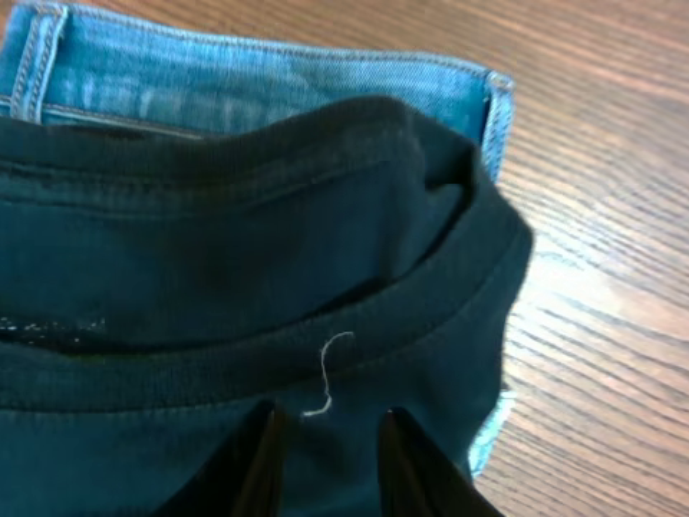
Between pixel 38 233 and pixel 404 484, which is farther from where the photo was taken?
pixel 38 233

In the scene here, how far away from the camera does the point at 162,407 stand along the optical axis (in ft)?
0.356

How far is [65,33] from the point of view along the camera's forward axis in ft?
0.500

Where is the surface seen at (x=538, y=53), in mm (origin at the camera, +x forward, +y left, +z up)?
(216, -89, 94)

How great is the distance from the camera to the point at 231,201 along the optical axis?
11.5 centimetres

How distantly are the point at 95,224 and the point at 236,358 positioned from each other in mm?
47

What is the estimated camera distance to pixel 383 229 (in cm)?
11.7

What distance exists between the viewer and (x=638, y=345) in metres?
0.218

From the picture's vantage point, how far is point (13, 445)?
0.343 feet

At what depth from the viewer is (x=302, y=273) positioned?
118 mm

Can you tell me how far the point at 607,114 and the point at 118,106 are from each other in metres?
0.206

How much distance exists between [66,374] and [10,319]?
2.1 cm

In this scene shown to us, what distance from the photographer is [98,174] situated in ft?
0.366

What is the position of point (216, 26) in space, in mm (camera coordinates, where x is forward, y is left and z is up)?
(224, 63, 113)

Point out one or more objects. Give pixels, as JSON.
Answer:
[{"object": "loose white thread", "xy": [326, 375]}]

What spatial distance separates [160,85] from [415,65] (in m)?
0.084

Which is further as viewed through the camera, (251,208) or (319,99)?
(319,99)

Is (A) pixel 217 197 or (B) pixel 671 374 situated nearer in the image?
(A) pixel 217 197
